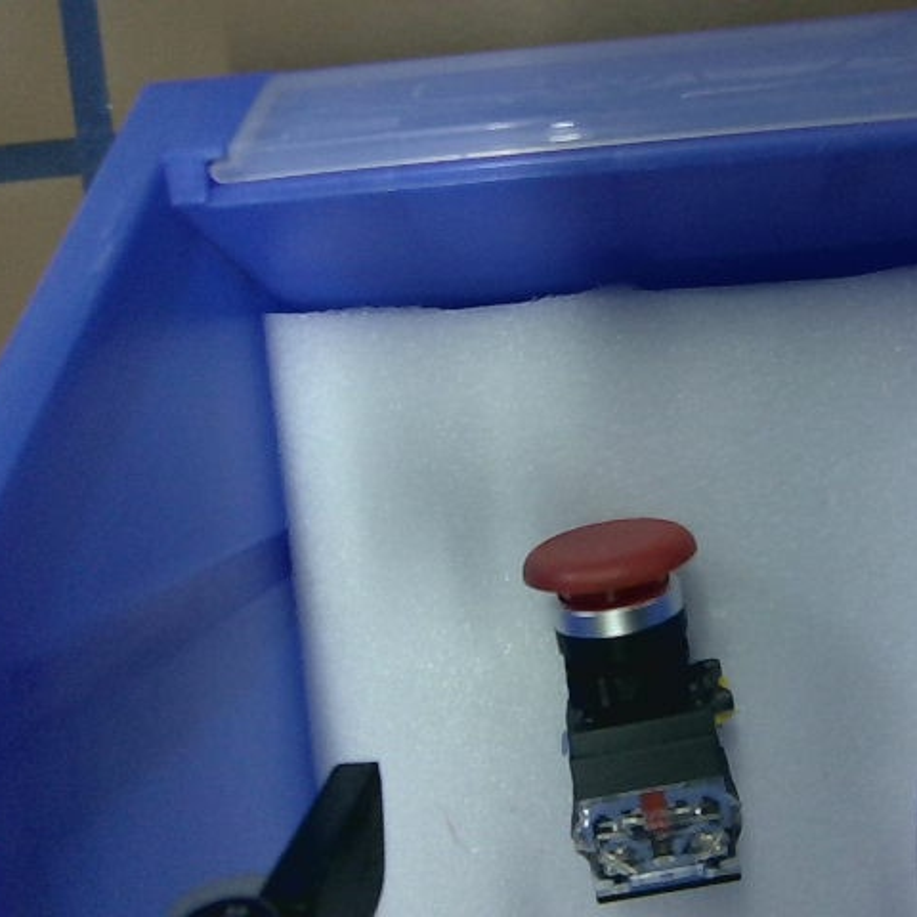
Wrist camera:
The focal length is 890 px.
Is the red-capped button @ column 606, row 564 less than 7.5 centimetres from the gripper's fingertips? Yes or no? yes
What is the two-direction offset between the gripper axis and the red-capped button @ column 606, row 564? left 1.0 centimetres; up 3.4 centimetres
